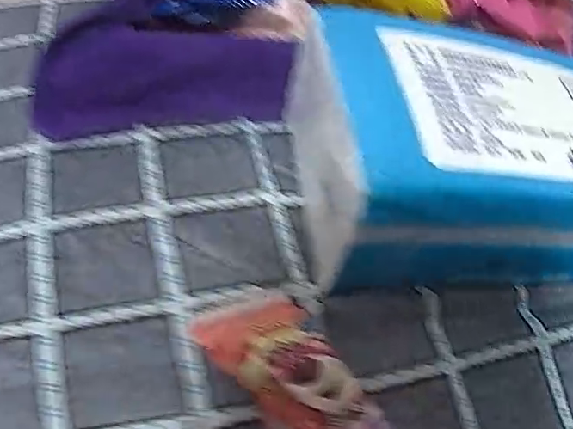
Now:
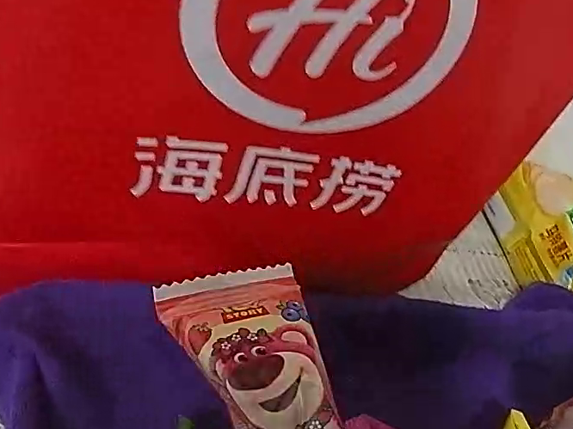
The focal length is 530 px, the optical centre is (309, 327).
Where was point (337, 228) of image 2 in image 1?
out of view
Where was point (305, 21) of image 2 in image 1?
out of view
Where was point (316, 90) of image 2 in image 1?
out of view
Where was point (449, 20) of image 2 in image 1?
out of view
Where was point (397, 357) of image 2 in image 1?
out of view
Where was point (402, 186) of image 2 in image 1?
out of view
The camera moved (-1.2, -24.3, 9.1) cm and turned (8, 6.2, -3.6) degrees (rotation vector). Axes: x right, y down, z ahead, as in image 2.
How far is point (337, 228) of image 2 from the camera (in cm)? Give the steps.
In image 1: out of view, so can't triangulate
Depth by eye ≈ 21.2 cm
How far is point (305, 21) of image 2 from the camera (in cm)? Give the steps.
In image 1: out of view, so can't triangulate
Depth by eye ≈ 12.5 cm
